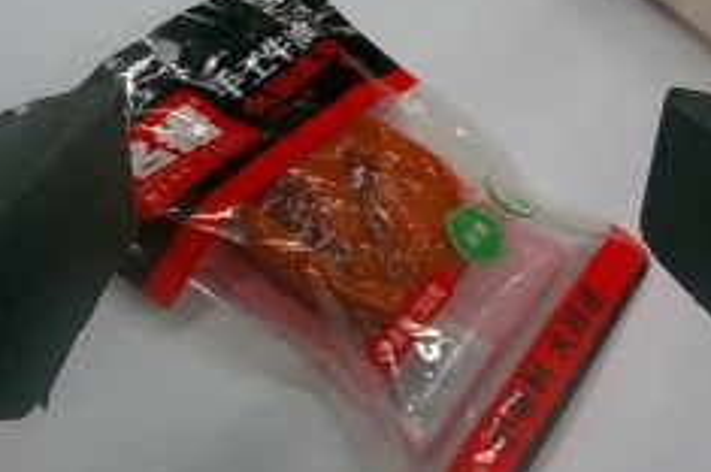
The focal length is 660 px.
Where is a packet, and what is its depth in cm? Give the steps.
Pixel: (340, 210)
Edges: (123, 51), (559, 412)
Span in pixels = sqrt((559 - 123)^2 + (412 - 51)^2) = 566 px
Actual span ≈ 15.4 cm
Distance from the camera = focal length * actual span / span in pixels = 660 * 15.4 / 566 = 18.0 cm
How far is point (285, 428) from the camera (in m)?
0.15
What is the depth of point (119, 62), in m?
0.19
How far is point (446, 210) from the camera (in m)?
0.18
